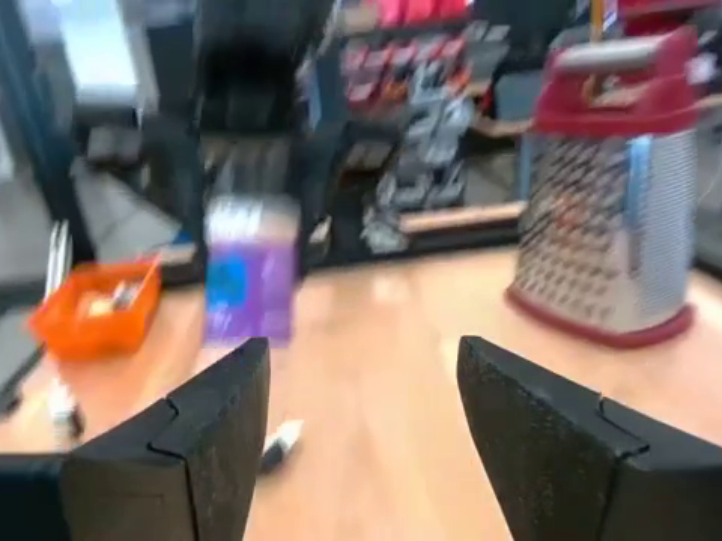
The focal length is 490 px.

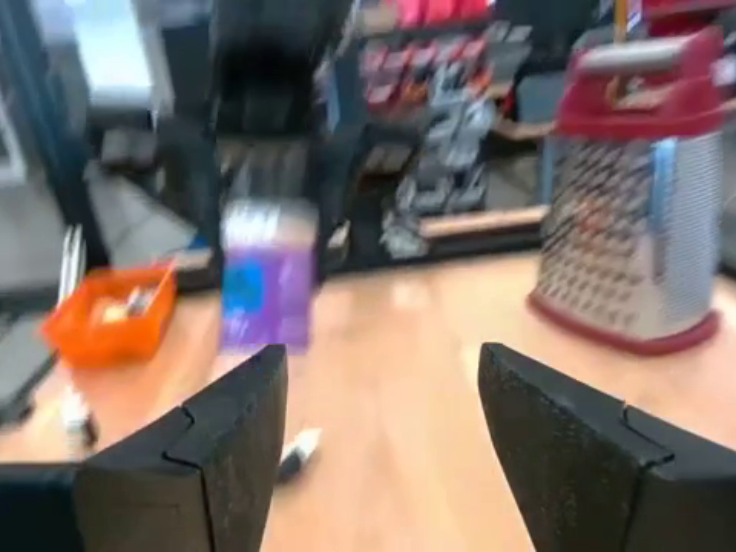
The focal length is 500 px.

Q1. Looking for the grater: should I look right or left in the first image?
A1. Right.

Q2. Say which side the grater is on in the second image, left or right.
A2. Right.

